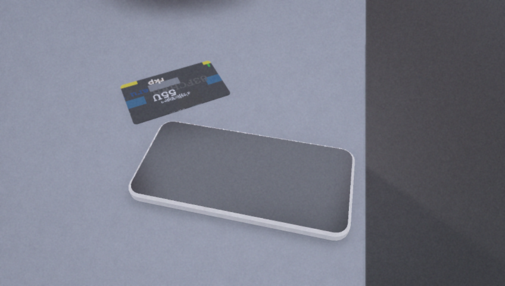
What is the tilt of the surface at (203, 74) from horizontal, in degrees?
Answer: 0 deg
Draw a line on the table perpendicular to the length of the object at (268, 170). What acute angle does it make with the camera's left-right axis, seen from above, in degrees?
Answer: 76 deg
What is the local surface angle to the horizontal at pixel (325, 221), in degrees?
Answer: 0 deg
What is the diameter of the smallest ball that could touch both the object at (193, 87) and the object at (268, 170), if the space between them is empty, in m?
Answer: 0.015 m
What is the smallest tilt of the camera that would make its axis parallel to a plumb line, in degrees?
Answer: 41 deg
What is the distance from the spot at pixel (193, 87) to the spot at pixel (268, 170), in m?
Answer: 0.117 m
